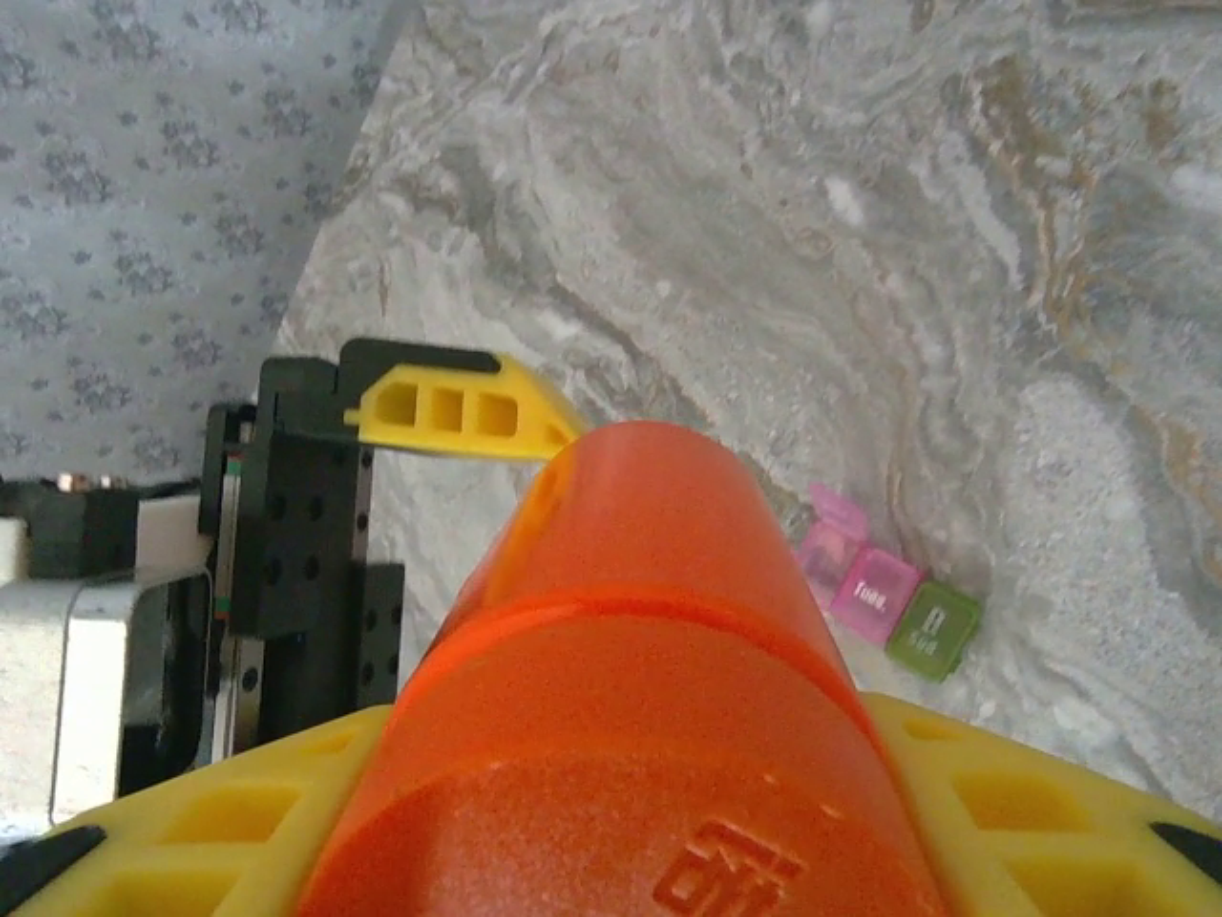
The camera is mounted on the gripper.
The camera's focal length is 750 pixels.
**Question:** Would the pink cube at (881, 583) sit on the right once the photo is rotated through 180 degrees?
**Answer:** no

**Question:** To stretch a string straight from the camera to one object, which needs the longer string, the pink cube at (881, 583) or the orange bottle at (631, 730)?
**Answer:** the pink cube

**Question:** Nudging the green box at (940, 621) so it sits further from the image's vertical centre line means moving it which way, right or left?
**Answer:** right

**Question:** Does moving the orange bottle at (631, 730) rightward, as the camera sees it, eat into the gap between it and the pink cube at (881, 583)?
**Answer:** yes

